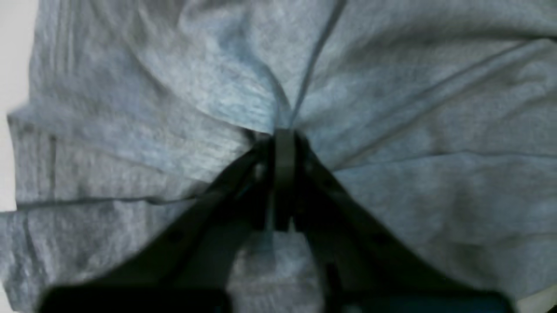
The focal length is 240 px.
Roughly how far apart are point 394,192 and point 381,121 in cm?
4.3

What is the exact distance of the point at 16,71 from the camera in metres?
0.110

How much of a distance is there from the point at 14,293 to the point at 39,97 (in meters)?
0.101

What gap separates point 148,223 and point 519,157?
230 mm

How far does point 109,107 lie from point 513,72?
0.236 metres

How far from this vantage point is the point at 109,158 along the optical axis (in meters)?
0.119

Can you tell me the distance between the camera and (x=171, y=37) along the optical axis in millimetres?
118

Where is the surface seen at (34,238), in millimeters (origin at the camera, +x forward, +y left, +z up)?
(115, 124, -40)

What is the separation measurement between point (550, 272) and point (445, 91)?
0.513 feet

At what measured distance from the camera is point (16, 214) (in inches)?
4.46

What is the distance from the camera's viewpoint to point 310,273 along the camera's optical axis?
13.3cm

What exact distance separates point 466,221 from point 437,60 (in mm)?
106

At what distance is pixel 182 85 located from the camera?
12.1 cm

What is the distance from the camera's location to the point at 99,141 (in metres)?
0.118

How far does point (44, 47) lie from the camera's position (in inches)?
4.35

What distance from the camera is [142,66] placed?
0.119 meters

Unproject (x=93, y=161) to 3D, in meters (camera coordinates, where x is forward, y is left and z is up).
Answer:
(0.118, 0.096, -0.001)

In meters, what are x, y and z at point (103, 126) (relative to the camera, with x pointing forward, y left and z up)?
(0.118, 0.090, 0.016)
